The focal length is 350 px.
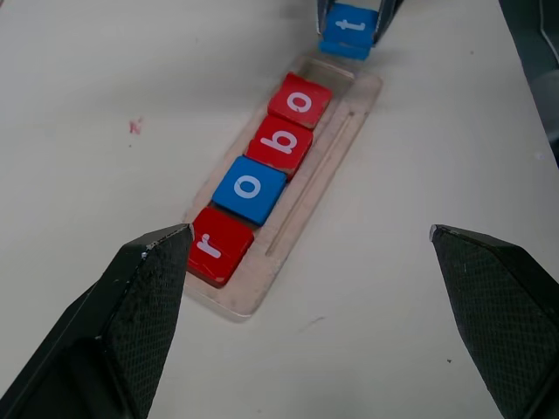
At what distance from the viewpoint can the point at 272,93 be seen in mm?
218

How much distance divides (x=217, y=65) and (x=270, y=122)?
0.07 m

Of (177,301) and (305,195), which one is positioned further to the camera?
(305,195)

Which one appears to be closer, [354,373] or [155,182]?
[354,373]

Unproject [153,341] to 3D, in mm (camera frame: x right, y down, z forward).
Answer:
(-27, 28, 73)

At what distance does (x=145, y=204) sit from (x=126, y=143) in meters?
0.04

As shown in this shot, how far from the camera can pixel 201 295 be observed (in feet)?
0.55

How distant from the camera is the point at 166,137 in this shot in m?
0.21

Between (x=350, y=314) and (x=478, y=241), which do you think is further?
(x=350, y=314)

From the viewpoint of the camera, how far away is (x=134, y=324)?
0.215 ft

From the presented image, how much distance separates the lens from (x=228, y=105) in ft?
0.71

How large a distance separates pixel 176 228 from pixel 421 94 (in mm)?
186

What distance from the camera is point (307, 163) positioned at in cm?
19.7

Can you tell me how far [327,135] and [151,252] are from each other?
15.2 cm

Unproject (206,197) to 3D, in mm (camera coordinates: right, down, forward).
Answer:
(-39, -7, 188)

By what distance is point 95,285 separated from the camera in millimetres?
65

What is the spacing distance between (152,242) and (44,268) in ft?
0.44

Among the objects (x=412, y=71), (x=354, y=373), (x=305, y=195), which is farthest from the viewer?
(x=412, y=71)

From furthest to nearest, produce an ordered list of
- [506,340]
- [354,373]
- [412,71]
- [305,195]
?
[412,71] → [305,195] → [354,373] → [506,340]

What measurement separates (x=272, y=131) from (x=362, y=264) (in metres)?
0.09

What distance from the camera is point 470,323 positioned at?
0.08 metres

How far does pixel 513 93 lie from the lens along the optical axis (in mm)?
216

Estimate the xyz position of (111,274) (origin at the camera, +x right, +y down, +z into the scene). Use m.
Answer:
(-0.033, 0.013, 0.067)
